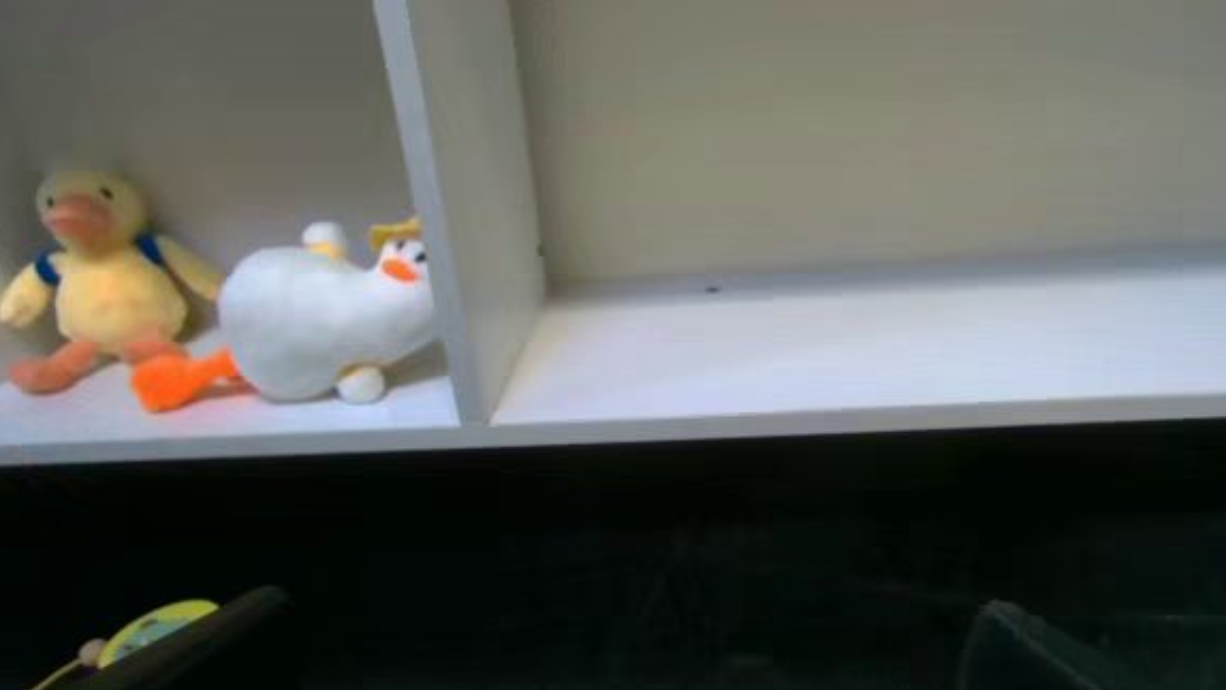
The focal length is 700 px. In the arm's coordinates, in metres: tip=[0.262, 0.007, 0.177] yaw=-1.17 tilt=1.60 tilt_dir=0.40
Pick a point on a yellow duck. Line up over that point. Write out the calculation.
Yellow duck: at (107, 265)
Where the gripper would land: below the image
Offset right in the image: about -0.316 m
Offset up in the image: about 0.316 m
Image right, in the arm's axes = (cos(yaw), sin(yaw)) = (cos(-1.17), sin(-1.17)) = (0.390, -0.921)
Image up, in the arm's axes = (-sin(yaw), cos(yaw)) = (0.921, 0.390)
Move = offset right * image right + offset up * image up = -0.316 * (0.390, -0.921) + 0.316 * (0.921, 0.390) = (0.168, 0.414) m
Target = tip + move = (0.262, 0.007) + (0.168, 0.414) = (0.430, 0.421) m
Distance to move = sqrt(0.168^2 + 0.414^2) = 0.447 m
Already lined up (within 0.02 m)? 0.447 >= 0.02, so no
